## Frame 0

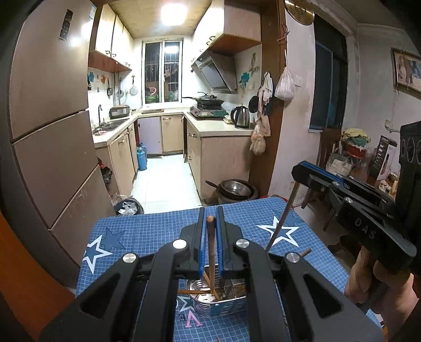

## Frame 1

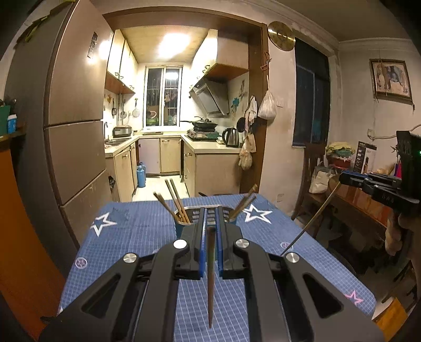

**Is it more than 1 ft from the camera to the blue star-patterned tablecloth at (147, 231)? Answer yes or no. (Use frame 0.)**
yes

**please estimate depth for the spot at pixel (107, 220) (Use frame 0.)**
Around 1.6 ft.

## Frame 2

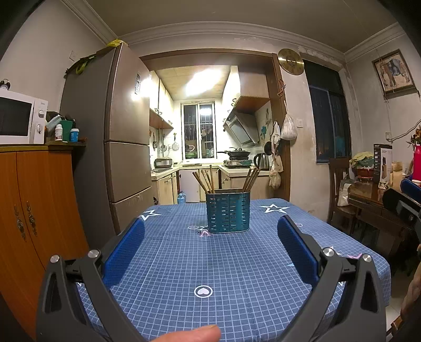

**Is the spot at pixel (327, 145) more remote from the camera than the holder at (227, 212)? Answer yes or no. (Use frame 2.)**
yes

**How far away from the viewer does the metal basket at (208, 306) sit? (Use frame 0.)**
Depth: 0.7 ft.

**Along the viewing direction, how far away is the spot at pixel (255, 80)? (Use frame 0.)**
4.4 ft or so.

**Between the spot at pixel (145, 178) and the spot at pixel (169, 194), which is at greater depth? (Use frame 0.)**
That would be the spot at pixel (145, 178).

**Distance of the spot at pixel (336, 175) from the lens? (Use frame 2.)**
The spot at pixel (336, 175) sits about 4.8 ft away.

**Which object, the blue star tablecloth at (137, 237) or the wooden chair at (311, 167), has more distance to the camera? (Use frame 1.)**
The farther one is the wooden chair.

